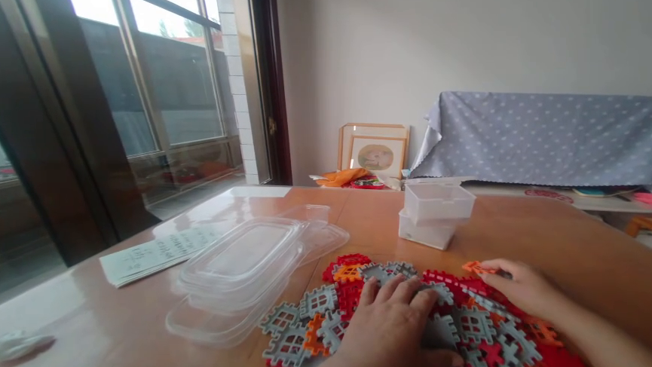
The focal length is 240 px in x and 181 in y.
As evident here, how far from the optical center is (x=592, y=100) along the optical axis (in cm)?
99.6

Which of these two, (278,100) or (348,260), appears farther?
(278,100)

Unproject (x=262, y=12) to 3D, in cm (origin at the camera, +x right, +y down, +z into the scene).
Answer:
(-32.2, -115.2, 117.5)

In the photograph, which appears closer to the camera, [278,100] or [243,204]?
[243,204]

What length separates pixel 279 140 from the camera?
5.207 feet

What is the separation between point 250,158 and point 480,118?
150.6 centimetres

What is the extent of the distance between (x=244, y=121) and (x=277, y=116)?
0.777ft

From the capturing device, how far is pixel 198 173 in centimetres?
190.3

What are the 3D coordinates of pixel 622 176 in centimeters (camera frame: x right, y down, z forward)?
(179.4, -3.7, 114.6)

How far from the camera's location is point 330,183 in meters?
1.58

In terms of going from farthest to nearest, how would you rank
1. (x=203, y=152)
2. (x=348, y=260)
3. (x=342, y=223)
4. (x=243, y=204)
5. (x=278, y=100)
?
(x=203, y=152) → (x=278, y=100) → (x=243, y=204) → (x=342, y=223) → (x=348, y=260)

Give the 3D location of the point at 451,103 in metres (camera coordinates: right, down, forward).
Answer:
(0.686, -0.582, 1.161)

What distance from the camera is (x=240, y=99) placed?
152.9 cm

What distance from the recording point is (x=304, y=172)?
1.98 meters

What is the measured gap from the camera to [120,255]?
627mm

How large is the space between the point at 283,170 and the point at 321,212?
1.13m

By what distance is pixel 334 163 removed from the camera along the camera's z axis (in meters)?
2.10

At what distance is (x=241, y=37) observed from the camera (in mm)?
1266

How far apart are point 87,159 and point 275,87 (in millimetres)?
965

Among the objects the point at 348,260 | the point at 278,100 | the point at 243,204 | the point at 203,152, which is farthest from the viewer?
the point at 203,152

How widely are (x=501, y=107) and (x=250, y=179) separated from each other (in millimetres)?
1723

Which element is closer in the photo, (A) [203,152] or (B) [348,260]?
(B) [348,260]

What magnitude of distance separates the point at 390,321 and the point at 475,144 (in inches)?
53.36
